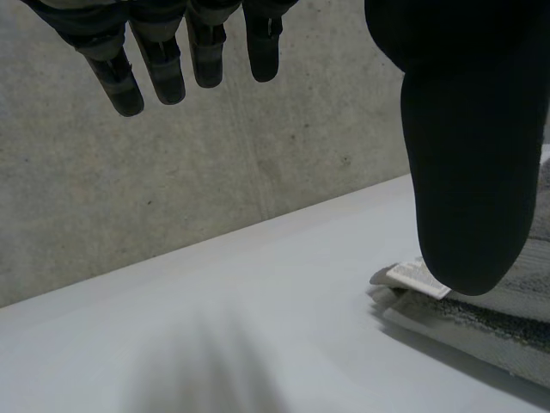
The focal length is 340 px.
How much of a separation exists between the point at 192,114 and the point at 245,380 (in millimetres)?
495

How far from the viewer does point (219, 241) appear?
2.049 ft

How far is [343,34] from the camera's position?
718 mm

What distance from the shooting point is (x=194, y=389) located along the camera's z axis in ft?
0.889

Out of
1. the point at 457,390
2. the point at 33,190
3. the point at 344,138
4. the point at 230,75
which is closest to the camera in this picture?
the point at 457,390

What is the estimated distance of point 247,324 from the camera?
0.335 metres

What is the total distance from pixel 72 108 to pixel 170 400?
499mm

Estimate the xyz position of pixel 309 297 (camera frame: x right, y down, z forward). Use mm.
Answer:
(35, 91, 349)

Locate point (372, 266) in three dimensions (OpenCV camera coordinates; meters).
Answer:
(0.108, 0.064, 0.378)

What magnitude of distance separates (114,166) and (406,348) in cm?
53.9

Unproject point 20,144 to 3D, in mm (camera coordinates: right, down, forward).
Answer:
(-408, -104, 534)

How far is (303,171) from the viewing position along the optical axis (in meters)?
0.720

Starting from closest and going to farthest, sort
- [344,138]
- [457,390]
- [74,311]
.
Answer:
1. [457,390]
2. [74,311]
3. [344,138]

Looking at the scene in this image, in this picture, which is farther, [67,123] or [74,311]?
[67,123]

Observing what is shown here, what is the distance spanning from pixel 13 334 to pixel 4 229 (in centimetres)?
19.0

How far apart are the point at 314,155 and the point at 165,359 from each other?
0.515 metres

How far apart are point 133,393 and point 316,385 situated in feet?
0.535

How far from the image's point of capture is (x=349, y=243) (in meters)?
0.459

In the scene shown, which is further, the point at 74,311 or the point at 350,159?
the point at 350,159

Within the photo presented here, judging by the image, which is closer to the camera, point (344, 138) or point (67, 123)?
point (67, 123)

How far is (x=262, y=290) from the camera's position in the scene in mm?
394

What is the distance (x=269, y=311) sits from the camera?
0.347m

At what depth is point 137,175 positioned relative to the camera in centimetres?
60.2
